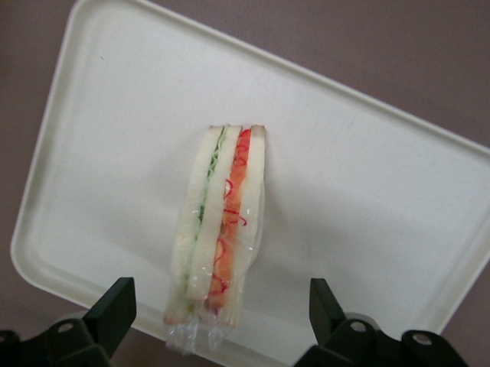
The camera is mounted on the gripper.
Q: How far in the gripper's pointing direction does the sandwich at (x=217, y=228) lie beyond the fingertips?
a) 0.1 in
b) 1.0 in
c) 0.5 in
d) 0.2 in
A: b) 1.0 in
Q: Is the tray at (x=368, y=199) leftwards compared to the claw?
a) Yes
b) No
A: b) No
Q: Advance the TCP 2 in along its approach direction: would it remain short of the tray at (x=368, y=199)?
a) No
b) Yes
A: b) Yes
Q: Sideways, where's the sandwich at (x=217, y=228) compared to the fingertips?
A: 0.2 in to the left.
Q: Seen from my wrist camera, is the sandwich at (x=217, y=228) above or below my line, and how far?
a) 0.9 in down
b) 0.9 in up
A: b) 0.9 in up
